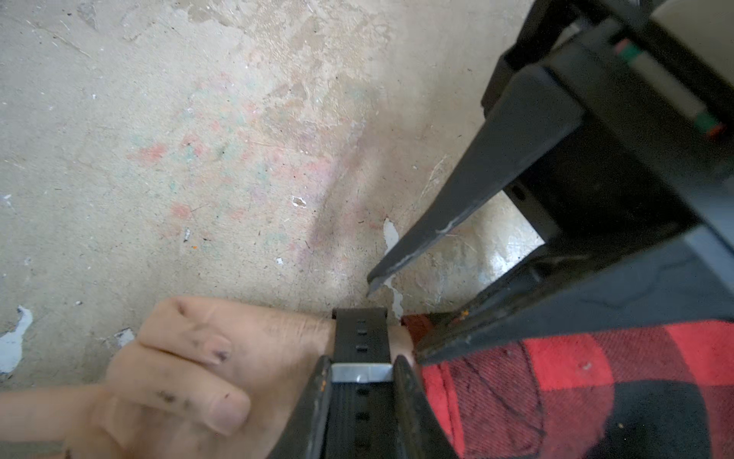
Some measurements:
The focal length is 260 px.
- the silver buckle near (362, 375) ↔ the spot at pixel (99, 173) distance: 207 mm
- estimated 3D distance, the spot at pixel (333, 263) to the spot at pixel (627, 96): 141 mm
- depth reading for the silver buckle near (362, 375): 88 mm
- est. distance the spot at pixel (583, 270) to the spot at pixel (496, 399): 52 mm
- point-to-point distance the spot at pixel (661, 111)–the spot at pixel (214, 52): 256 mm
